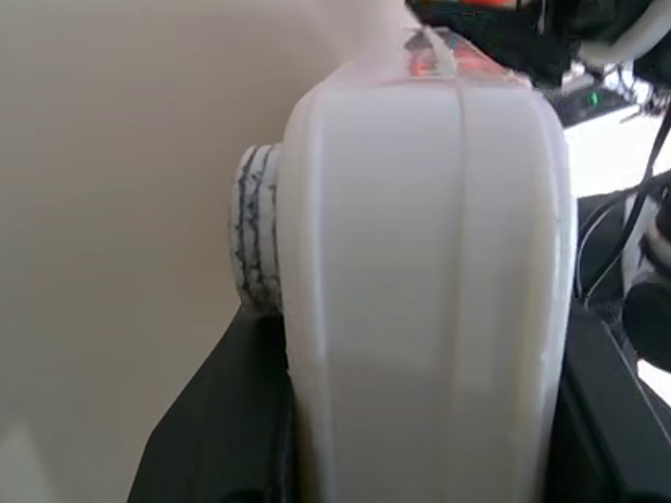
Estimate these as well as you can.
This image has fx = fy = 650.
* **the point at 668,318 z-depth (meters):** 0.385
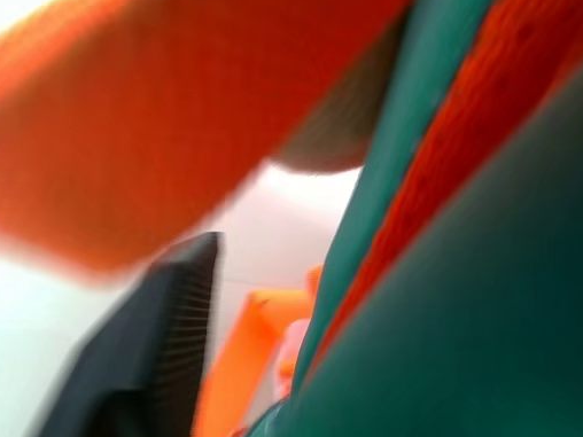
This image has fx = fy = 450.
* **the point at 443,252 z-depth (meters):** 0.062
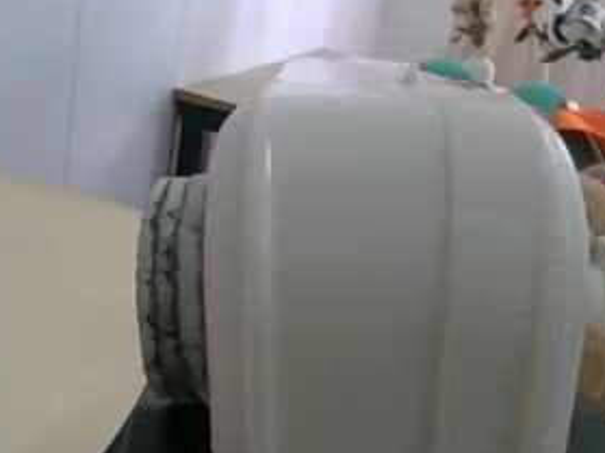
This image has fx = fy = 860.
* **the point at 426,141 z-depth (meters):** 0.064
